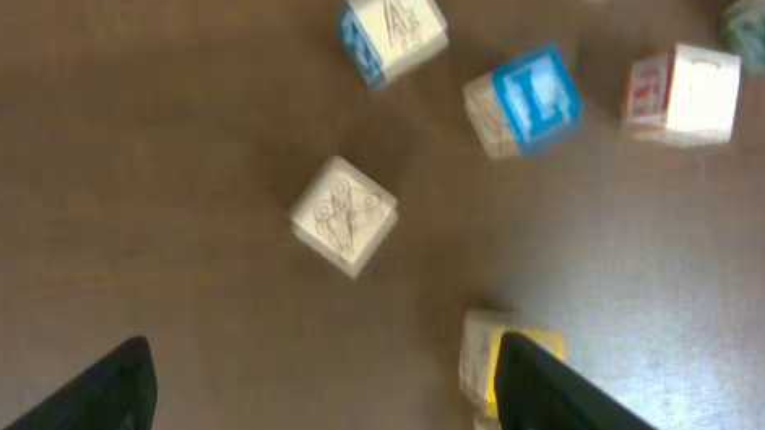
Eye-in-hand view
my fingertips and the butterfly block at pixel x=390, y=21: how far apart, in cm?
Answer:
15 cm
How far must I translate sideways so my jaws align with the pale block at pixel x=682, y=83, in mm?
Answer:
148 mm right
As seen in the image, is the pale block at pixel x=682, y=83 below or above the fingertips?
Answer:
above
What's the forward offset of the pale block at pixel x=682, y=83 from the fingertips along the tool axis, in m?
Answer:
0.14 m
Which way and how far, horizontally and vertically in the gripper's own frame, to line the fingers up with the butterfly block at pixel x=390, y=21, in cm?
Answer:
2 cm right, 4 cm up
